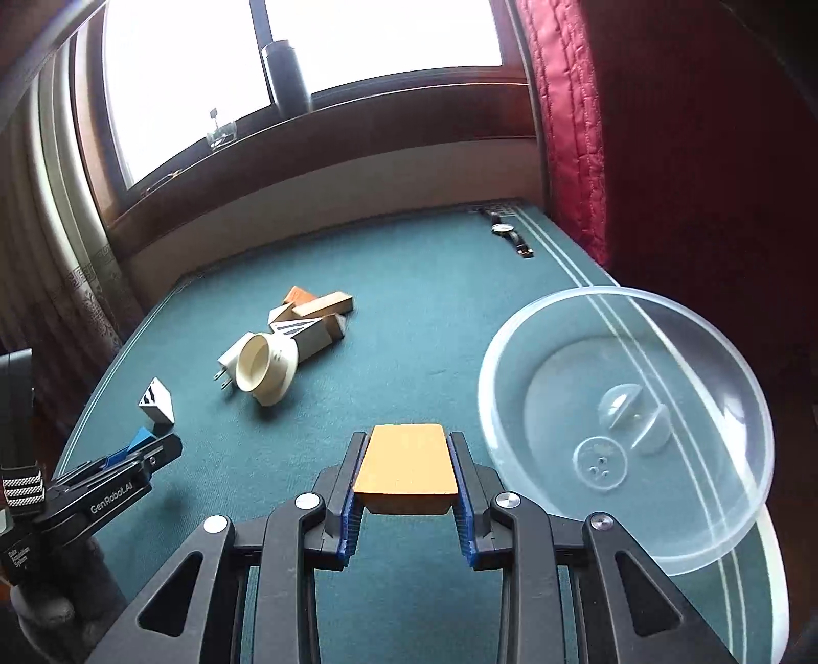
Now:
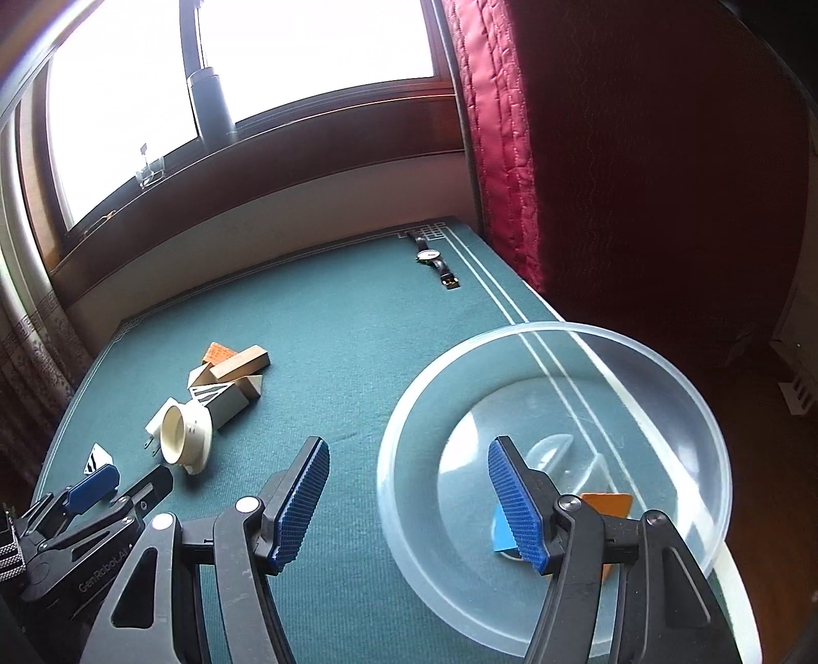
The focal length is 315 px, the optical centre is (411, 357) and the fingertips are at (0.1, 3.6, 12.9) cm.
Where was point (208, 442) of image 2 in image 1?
[291, 372]
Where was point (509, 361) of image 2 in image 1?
[582, 319]
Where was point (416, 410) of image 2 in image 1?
[506, 351]
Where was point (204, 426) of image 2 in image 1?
[288, 356]
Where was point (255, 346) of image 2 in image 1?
[338, 292]
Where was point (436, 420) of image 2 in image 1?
[522, 362]
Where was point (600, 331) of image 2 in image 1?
[658, 299]
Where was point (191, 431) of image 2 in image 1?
[276, 358]
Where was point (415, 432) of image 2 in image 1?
[506, 368]
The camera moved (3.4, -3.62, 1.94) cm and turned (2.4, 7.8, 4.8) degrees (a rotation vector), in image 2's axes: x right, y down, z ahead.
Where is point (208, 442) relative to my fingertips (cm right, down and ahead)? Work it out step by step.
Same point in image 1: (291, 372)
Lens distortion: too large to triangulate
Depth by eye: about 20.1 cm
Right of the camera: about -15.7 cm
Down from the camera: about 6.6 cm
Offset = (right, down, depth) - fingertips = (-15.7, 6.6, 20.1) - (0.1, 3.6, 12.9) = (-15.8, 3.0, 7.2) cm
Between the fingers? no
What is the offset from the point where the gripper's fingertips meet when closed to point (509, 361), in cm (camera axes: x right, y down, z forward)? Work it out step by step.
Same point in image 1: (582, 319)
Lens distortion: too large to triangulate
Depth by eye: about 23.2 cm
Right of the camera: about 7.5 cm
Down from the camera: about 0.3 cm
Offset = (right, down, depth) - fingertips = (7.5, 0.3, 23.2) - (0.1, 3.6, 12.9) = (7.4, -3.3, 10.3) cm
Between the fingers? no
